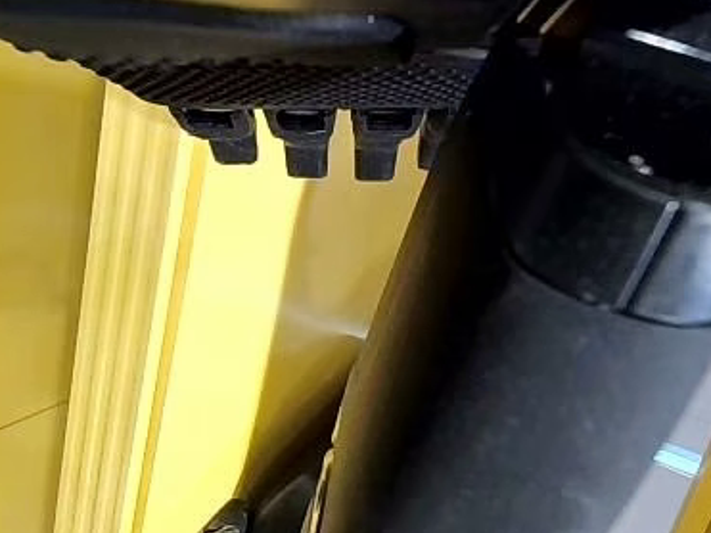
How much farther away does the spot at (87,461) sit than the spot at (485,376)? Measure in millimetres. Answer in JSON.
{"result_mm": 235}

Please report the distance between the lens and the spot at (637,52). Measure in millimetres. Answer in JSON.
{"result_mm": 53}

What's the spatial distance between the spot at (161,399) and the spot at (485,376)? Measure in millimetres. Answer in JSON.
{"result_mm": 255}

What's the camera depth reading for the spot at (98,255)? Measure in millimetres. Answer in JSON.
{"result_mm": 265}

What is the distance between the camera and the spot at (161,399)? Measure in millimetres. Answer in JSON.
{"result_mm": 291}

What distance separates the spot at (207,219) from the camera? Measure in millimetres. Answer in JSON.
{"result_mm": 271}

Is the camera more than 620 millimeters away from the spot at (165,438)? Answer in JSON.
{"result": false}

